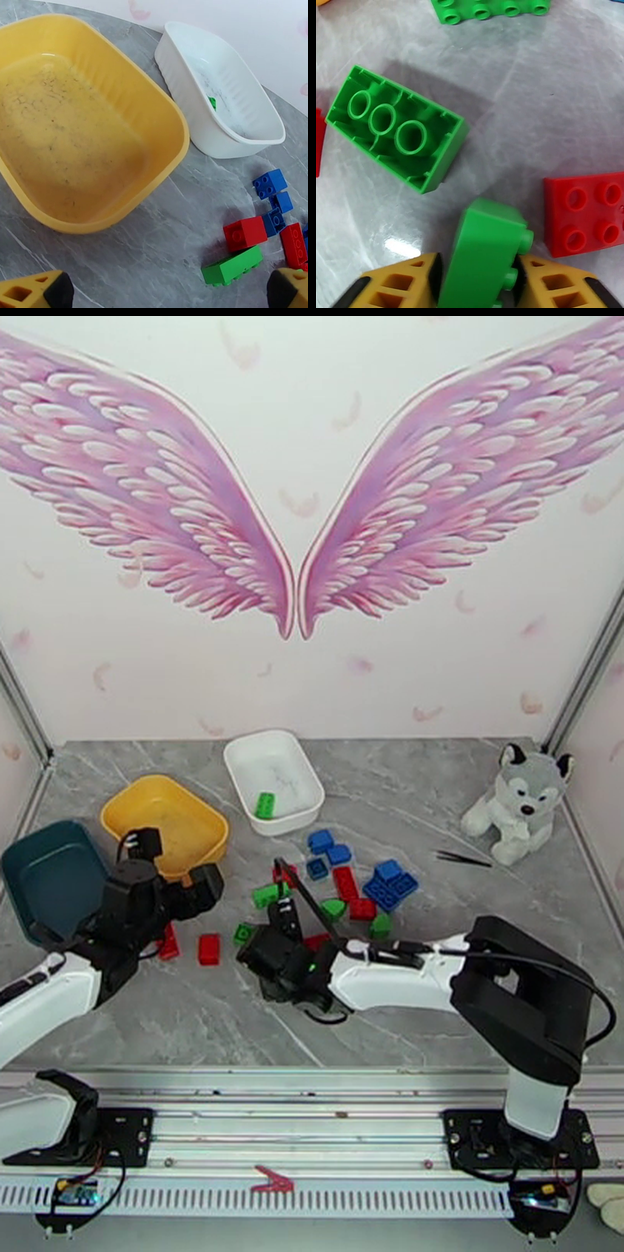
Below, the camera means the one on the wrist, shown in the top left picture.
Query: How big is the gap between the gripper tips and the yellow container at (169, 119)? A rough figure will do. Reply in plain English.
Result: Straight-line range from the fingertips to the yellow container at (169, 119): 16 centimeters.
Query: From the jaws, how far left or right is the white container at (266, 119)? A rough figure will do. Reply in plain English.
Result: In the left-right direction, the white container at (266, 119) is displaced from the claw by 15 centimeters to the right.
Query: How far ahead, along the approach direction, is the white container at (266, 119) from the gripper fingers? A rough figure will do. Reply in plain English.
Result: The fingertips would come level with the white container at (266, 119) after a forward move of 29 centimeters.
